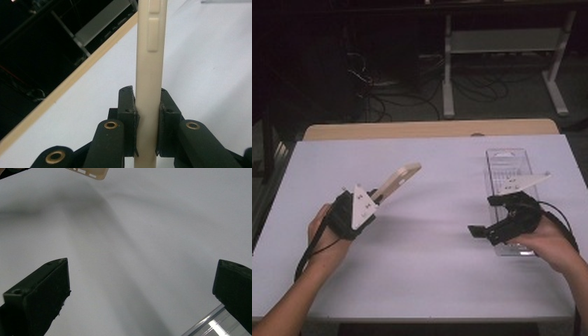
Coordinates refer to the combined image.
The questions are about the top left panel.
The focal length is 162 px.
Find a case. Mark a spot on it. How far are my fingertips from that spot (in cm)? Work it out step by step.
Where the fingertips would meet: at (141, 100), depth ~ 11.4 cm
Case: at (150, 56), depth ~ 7.7 cm
Forward = object depth - fingertip depth = 7.7 - 11.4 = -3.7 cm
Right of the fingertips ~ 0.1 cm
Down from the fingertips ~ -2.3 cm
Straight-line distance = sqrt(forward**2 + right**2 + down**2) = sqrt((-3.7)**2 + 0.1**2 + (-2.3)**2) = 4.4 cm
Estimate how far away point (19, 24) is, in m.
1.011
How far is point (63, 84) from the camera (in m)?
0.436
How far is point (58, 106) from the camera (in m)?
0.351
